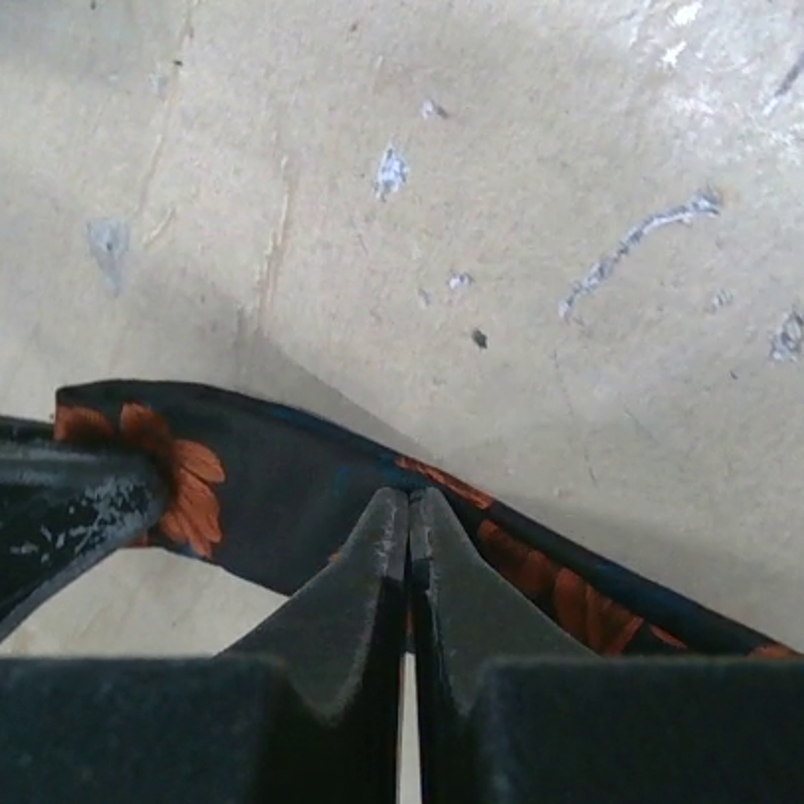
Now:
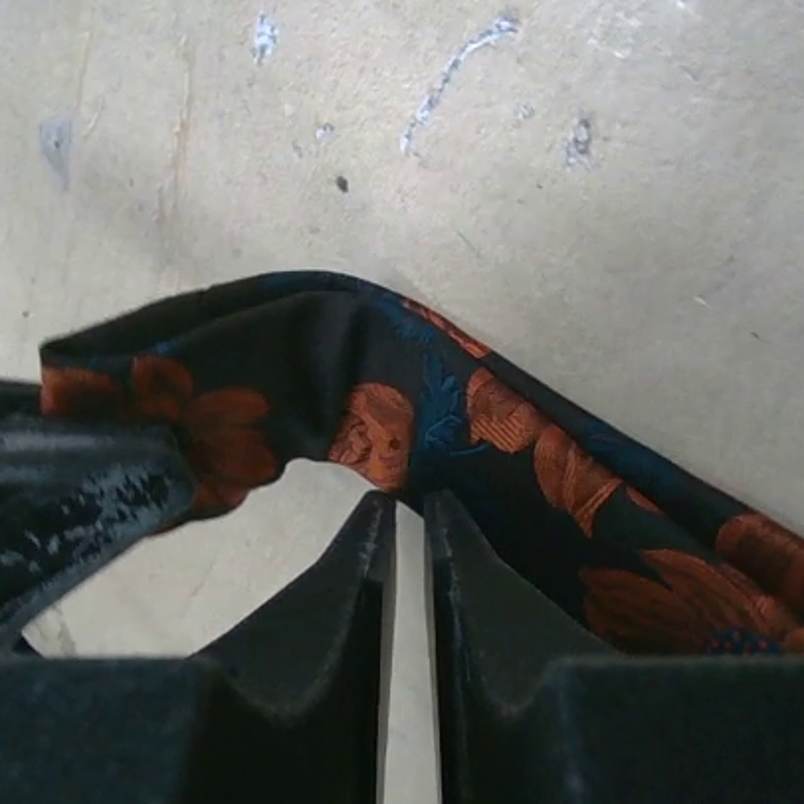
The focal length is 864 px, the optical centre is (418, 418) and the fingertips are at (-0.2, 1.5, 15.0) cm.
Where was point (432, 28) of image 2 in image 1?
[610, 195]
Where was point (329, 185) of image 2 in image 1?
[463, 338]
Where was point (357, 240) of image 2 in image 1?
[493, 400]
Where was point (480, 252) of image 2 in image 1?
[652, 434]
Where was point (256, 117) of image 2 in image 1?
[373, 255]
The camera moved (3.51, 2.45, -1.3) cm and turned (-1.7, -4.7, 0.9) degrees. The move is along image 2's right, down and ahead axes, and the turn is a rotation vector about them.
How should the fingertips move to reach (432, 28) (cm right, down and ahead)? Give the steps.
Same point in image 1: (610, 195)
Lens distortion: small
With the camera's turn undone = (610, 195) rotated by (1.7, 4.7, -0.9) degrees = (684, 159)
Disparity in x = 684 - 432 = 252 px
Pixels from centre = 684 - 418 = 266 px
Depth = (focal length * move right - pixels from centre * move ahead) / disparity = (864 * 3.51 - 266 * (-1.3)) / 252 = (3032.64 - (-345.8)) / 252 = 3378.44 / 252 = 13.4 cm
Right of the camera = (x - centre x) * depth / focal length = (432 - 418) * 13.4 / 864 = 0.2 cm
Down from the camera = (y - centre y) * depth / focal length = (28 - 418) * 13.4 / 864 = -6.0 cm
Offset = (right, down, depth) - fingertips = (0.2, -6.0, 13.4) - (-0.2, 1.5, 15.0) = (0.4, -7.5, -1.6) cm
Between the fingers? no
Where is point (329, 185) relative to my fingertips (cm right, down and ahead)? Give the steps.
Same point in image 1: (463, 338)
Lens distortion: small
With the camera's turn undone = (463, 338) rotated by (1.7, 4.7, -0.9) degrees = (533, 310)
Disparity in x = 533 - 329 = 204 px
Pixels from centre = 533 - 418 = 115 px
Depth = (focal length * move right - pixels from centre * move ahead) / disparity = (864 * 3.51 - 115 * (-1.3)) / 204 = (3032.64 - (-149.5)) / 204 = 3182.14 / 204 = 15.6 cm
Right of the camera = (x - centre x) * depth / focal length = (329 - 418) * 15.6 / 864 = -1.6 cm
Down from the camera = (y - centre y) * depth / focal length = (185 - 418) * 15.6 / 864 = -4.2 cm
Offset = (right, down, depth) - fingertips = (-1.6, -4.2, 15.6) - (-0.2, 1.5, 15.0) = (-1.4, -5.7, 0.6) cm
Between the fingers? no
